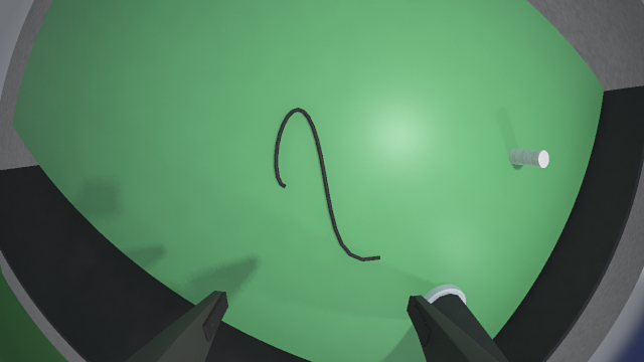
- side offset from the fingertips to the cylinder (millimeters; use signs: + is left): -324
- vertical aim offset for the cylinder, gripper frame (millimeters; use signs: + is up): +69
- TCP correction for pixel (308,150) (millimeters; use signs: + is left and up): +17, +66
- pixel (326,89) distance (gripper tips) (millimeters): 313
- forward distance from the fingertips along the approach axis to pixel (442,253) (millimeters): 254
- pixel (442,253) sideways correction (millimeters; count left as positive): -205
